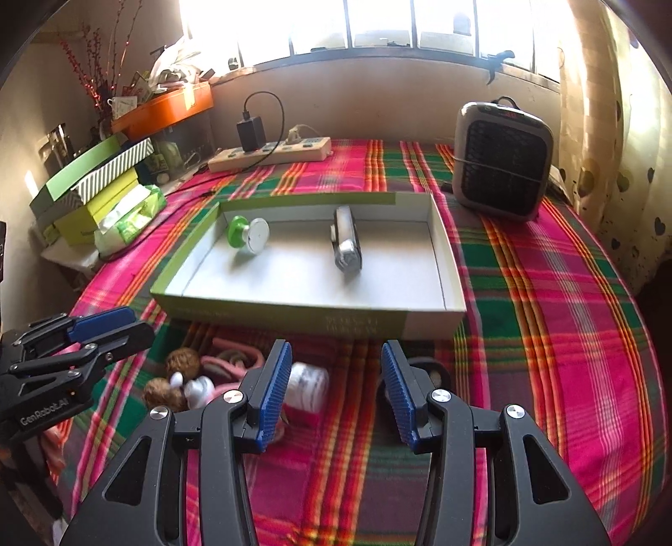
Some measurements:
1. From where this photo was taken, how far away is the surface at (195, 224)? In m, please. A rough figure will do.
Approximately 0.31 m.
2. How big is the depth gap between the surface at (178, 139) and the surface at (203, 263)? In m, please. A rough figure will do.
Approximately 0.21 m.
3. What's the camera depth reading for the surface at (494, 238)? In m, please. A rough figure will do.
Approximately 0.24 m.
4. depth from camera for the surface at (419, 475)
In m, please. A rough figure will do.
Approximately 0.11 m.
